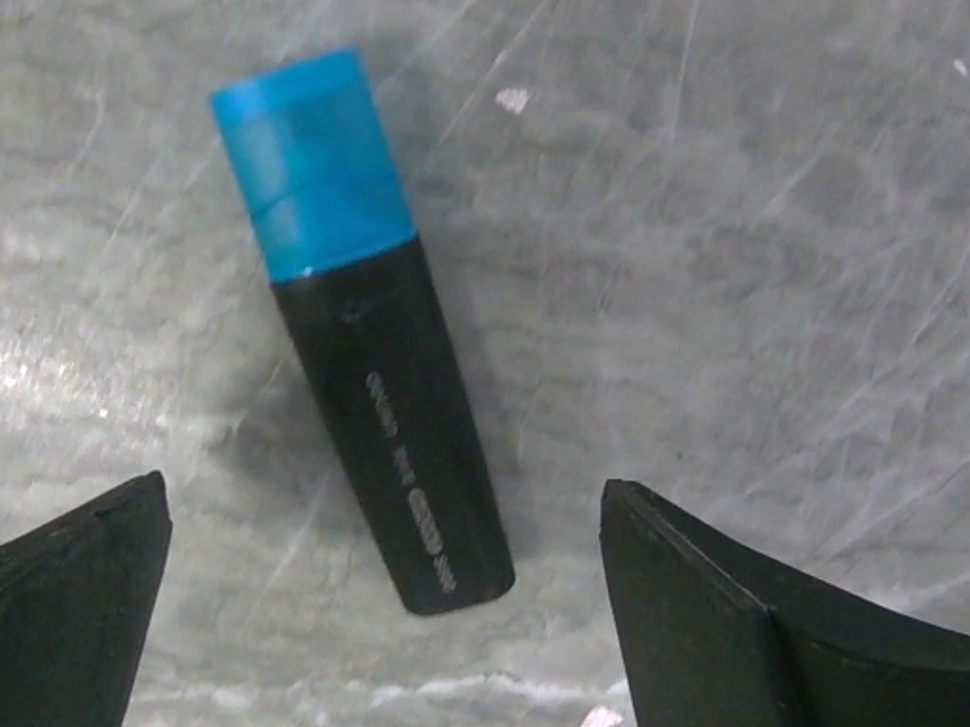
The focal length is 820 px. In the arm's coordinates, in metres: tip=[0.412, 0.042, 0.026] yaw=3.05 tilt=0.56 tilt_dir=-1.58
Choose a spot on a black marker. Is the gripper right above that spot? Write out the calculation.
Black marker: pixel (298, 120)
Going straight down, the gripper lands at: (386, 486)
Error right in the picture ≈ -0.013 m
Error up in the picture ≈ 0.065 m
Picture right, in the arm's axes = (cos(yaw), sin(yaw)) = (cos(3.05), sin(3.05)) = (-0.996, 0.091)
Picture up, in the arm's axes = (-sin(yaw), cos(yaw)) = (-0.091, -0.996)
Move = error right · picture right + error up · picture up = -0.013 · (-0.996, 0.091) + 0.065 · (-0.091, -0.996) = (0.007, -0.066) m
New position = tip + move = (0.412, 0.042) + (0.007, -0.066) = (0.419, -0.024) m
Distance to move = √(0.007² + (-0.066)²) = 0.066 m
Lined up (within 0.02 m)? 0.066 ≥ 0.02, so no
